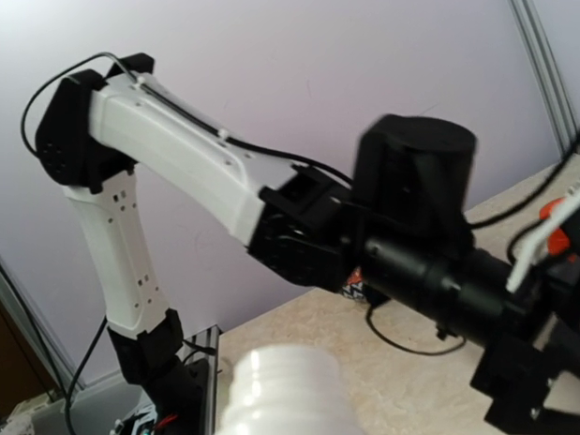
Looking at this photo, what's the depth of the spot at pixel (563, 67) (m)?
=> 0.761
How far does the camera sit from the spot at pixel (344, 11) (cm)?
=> 74.0
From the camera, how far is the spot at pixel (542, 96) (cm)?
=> 81.6
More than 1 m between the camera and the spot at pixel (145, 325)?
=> no
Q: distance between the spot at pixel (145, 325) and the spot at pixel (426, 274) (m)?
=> 0.357
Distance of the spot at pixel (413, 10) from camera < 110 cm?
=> yes
